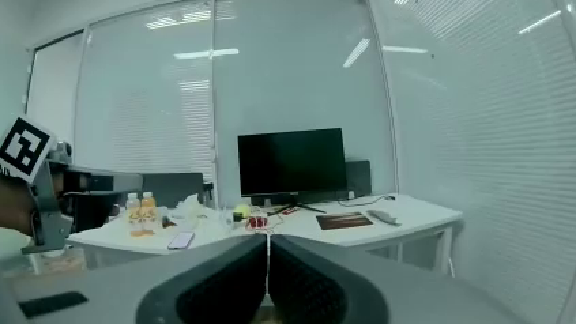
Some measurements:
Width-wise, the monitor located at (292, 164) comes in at fourteen inches.
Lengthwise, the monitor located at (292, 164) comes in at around twenty-four inches.
